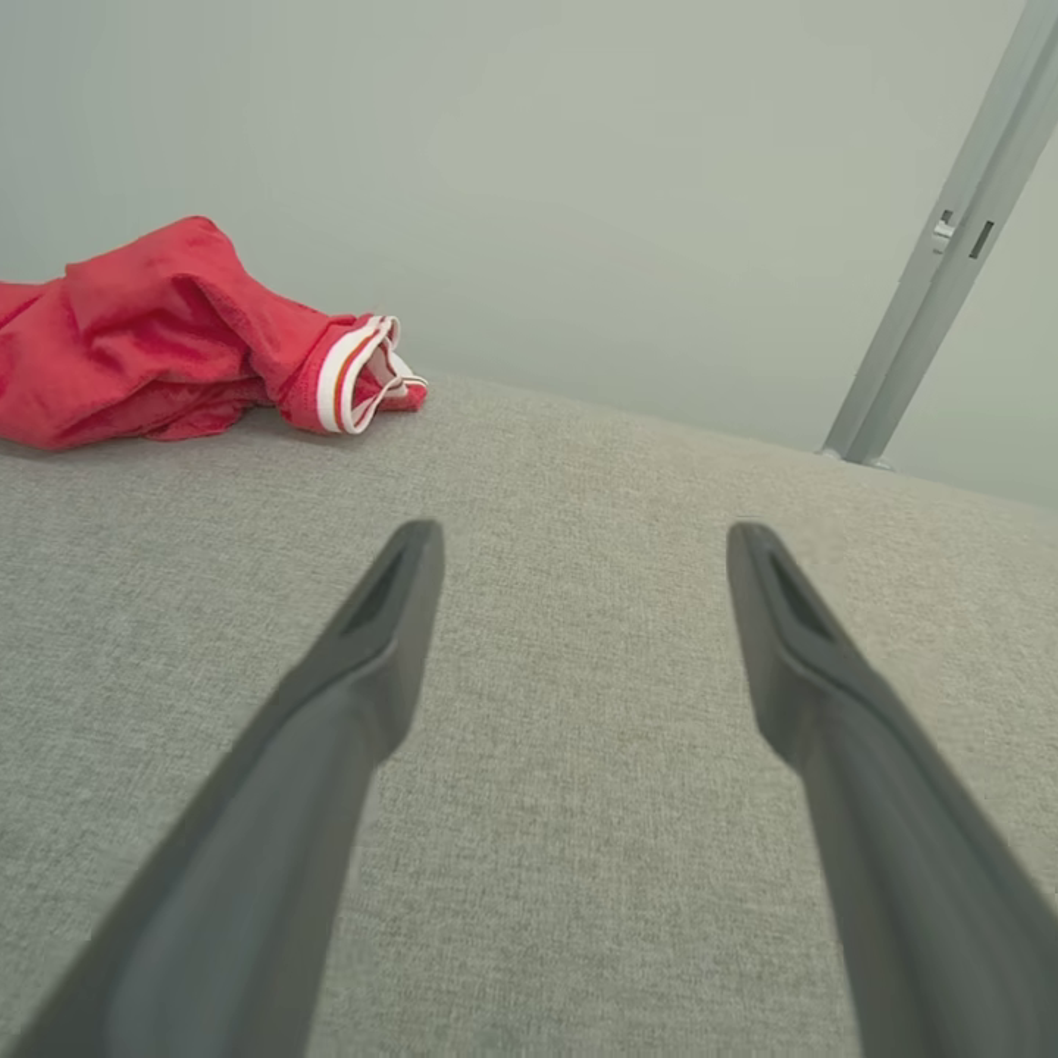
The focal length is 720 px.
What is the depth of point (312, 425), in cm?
33.5
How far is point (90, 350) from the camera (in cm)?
29.5
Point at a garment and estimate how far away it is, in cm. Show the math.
Pixel: (135, 340)
Endpoints: (155, 230), (166, 439)
Apparent size = √((166 − 155)² + (439 − 230)²) = 209 px
Real size ≈ 9.0 cm
Depth = focal length × real size / apparent size = 720 × 9.0 / 209 = 31.0 cm
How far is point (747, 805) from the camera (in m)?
0.224
